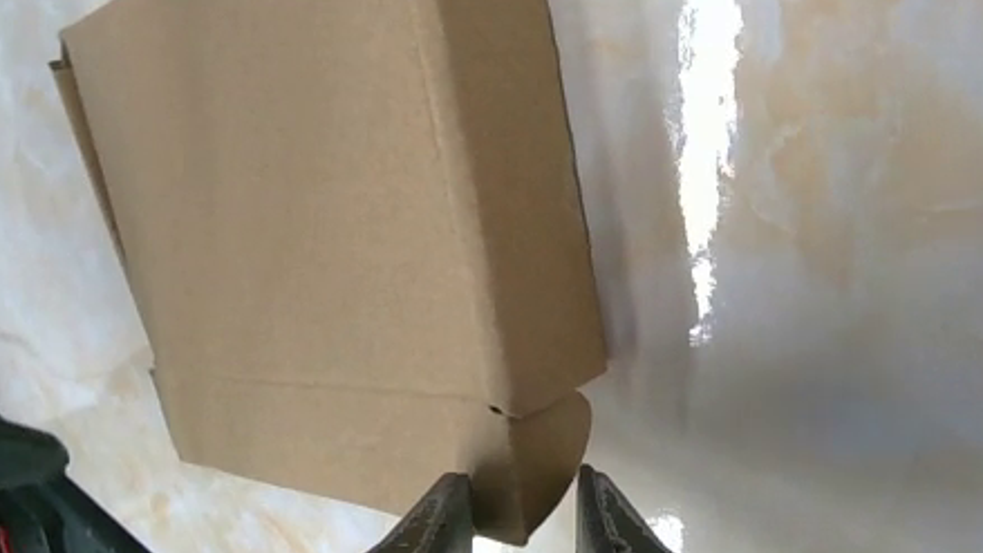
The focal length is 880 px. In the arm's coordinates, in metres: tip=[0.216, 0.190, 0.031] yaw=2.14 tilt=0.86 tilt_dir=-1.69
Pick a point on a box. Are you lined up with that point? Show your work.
Box: at (323, 186)
Going straight down, the gripper lands at: (524, 491)
Offset right in the picture ≈ -0.037 m
Offset up in the picture ≈ 0.048 m
Picture right, in the arm's axes = (cos(yaw), sin(yaw)) = (cos(2.14), sin(2.14)) = (-0.539, 0.842)
Picture up, in the arm's axes = (-sin(yaw), cos(yaw)) = (-0.842, -0.539)
Move = offset right · picture right + offset up · picture up = -0.037 · (-0.539, 0.842) + 0.048 · (-0.842, -0.539) = (-0.020, -0.057) m
New position = tip + move = (0.216, 0.190) + (-0.020, -0.057) = (0.196, 0.133) m
Length of the move = √((-0.020)² + (-0.057)²) = 0.060 m
Lined up (within 0.02 m)? 0.060 ≥ 0.02, so no
